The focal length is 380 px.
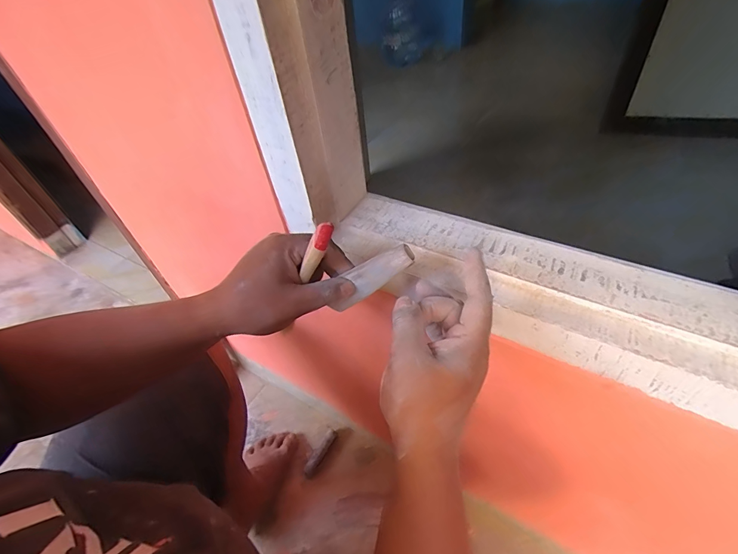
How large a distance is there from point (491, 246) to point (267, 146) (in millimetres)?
243

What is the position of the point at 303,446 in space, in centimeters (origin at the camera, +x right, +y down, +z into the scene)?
(-14.7, 38.1, 84.9)

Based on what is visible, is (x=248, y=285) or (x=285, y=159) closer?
(x=248, y=285)

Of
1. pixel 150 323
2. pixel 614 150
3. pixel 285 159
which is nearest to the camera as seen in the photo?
pixel 150 323

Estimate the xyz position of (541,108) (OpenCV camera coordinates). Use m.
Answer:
(0.707, -0.687, 1.541)

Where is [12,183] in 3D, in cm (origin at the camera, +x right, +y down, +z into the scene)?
(-125.0, -32.7, 132.1)

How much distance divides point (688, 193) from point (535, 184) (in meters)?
0.59

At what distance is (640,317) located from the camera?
1.034 feet

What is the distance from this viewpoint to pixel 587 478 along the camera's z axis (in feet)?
1.61

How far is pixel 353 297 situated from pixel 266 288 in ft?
0.28

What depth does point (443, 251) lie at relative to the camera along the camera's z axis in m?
0.39

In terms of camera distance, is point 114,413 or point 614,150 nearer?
point 114,413

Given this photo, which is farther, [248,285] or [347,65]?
[347,65]

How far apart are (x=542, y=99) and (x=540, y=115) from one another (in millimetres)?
62

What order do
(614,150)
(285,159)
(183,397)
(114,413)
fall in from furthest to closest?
(614,150)
(183,397)
(114,413)
(285,159)

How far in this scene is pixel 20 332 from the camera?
1.061 ft

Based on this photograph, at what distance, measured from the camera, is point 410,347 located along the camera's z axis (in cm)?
27.1

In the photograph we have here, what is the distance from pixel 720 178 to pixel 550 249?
167.6cm

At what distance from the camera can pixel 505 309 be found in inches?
13.71

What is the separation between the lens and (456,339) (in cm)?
27.7

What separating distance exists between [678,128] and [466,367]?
5.773 ft

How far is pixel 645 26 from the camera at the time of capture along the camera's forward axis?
48.90 inches

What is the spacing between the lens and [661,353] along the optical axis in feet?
0.97
